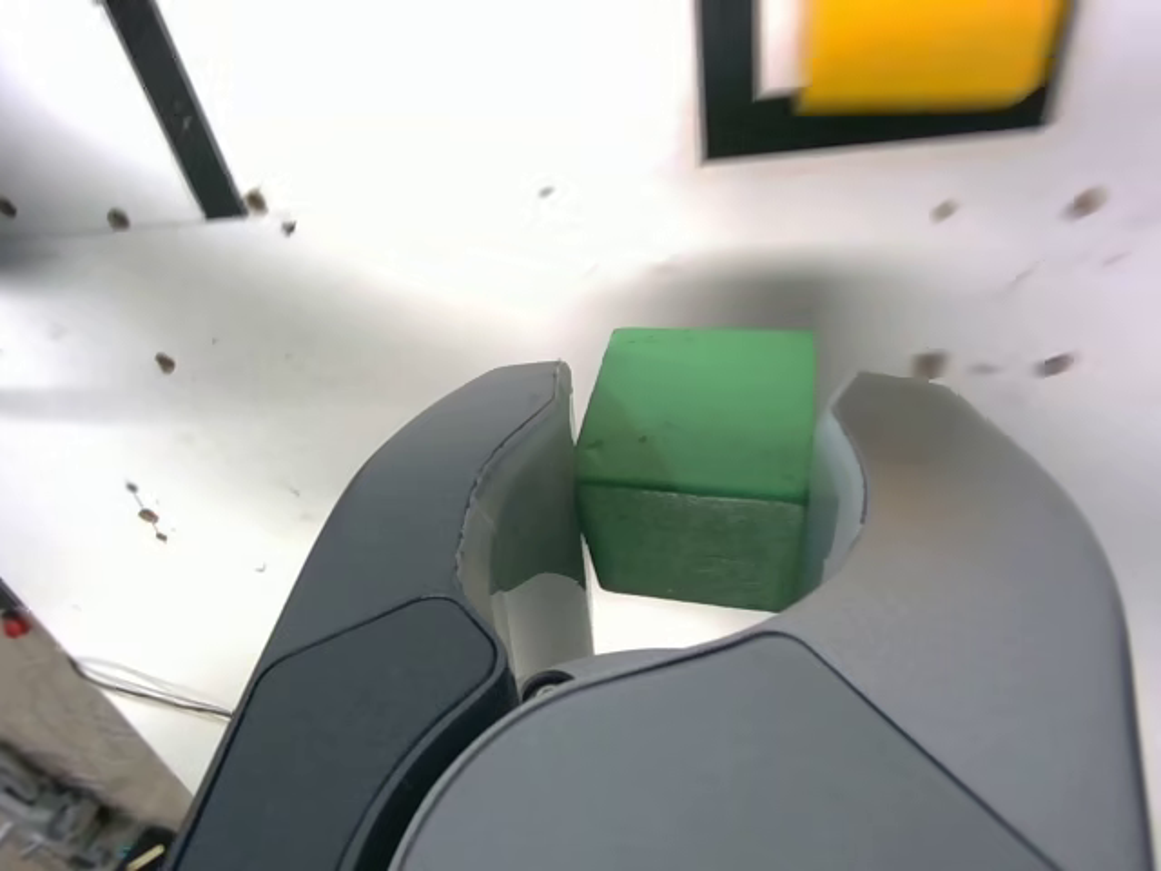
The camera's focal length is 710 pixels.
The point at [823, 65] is 7.8 cm above the work surface.
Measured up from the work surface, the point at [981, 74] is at 7.7 cm.
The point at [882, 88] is 7.7 cm above the work surface.
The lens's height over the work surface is 23.3 cm.
